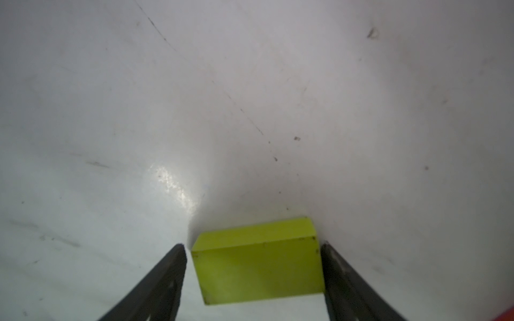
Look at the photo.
What's the span of the yellow block near <257, 262> along its longest direction?
Answer:
2 inches.
Quick one: depth of the yellow block near <257, 262>?
Answer:
3 inches.
